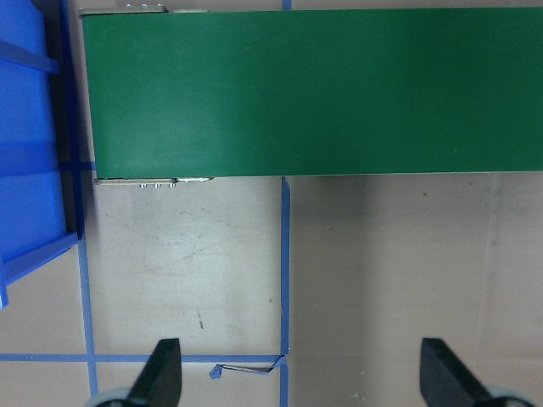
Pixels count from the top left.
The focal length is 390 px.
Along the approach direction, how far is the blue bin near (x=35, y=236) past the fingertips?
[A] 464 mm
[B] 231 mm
B
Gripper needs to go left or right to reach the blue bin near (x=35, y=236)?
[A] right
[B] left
B
